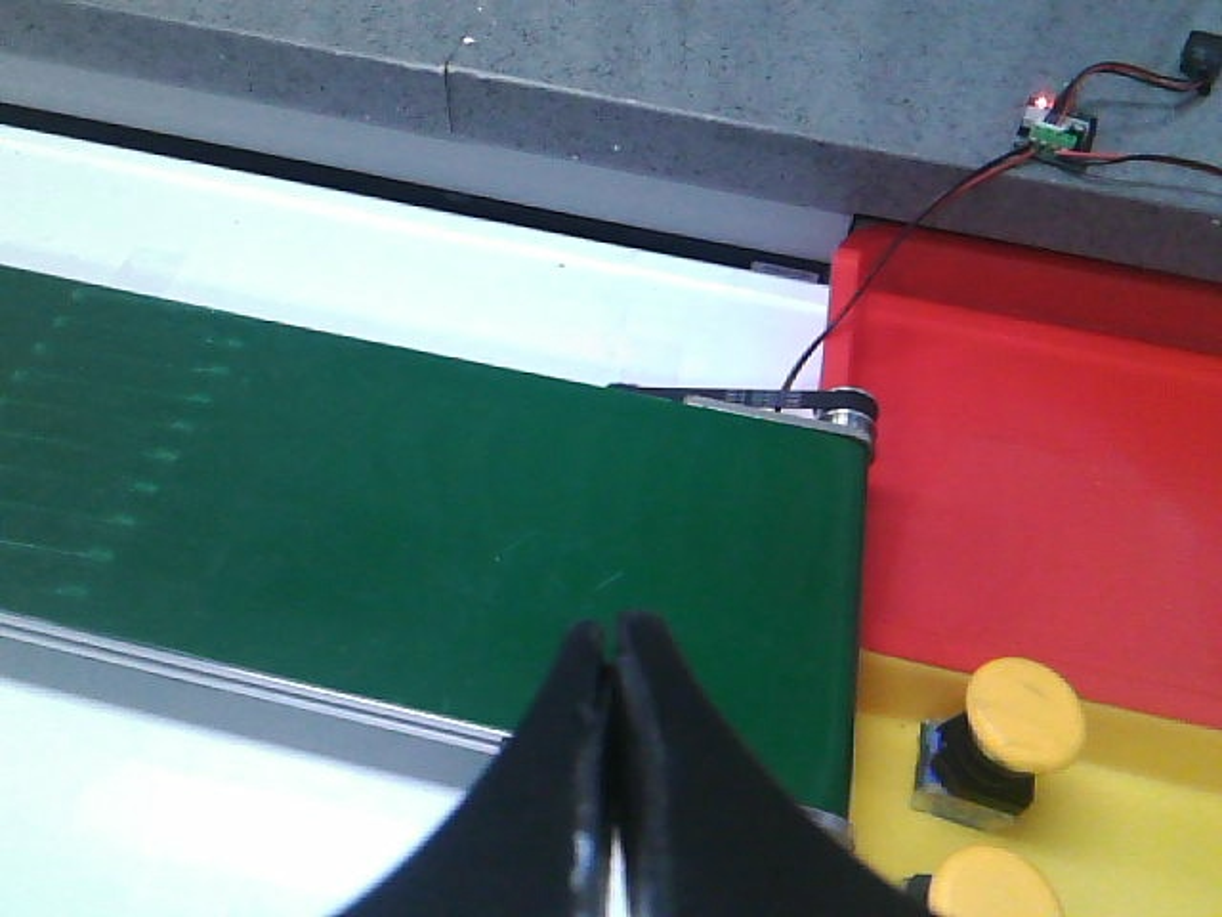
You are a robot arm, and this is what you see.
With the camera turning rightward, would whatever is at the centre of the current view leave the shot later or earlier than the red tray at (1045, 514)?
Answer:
Earlier
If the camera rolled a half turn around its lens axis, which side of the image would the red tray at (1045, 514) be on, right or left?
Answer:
Left
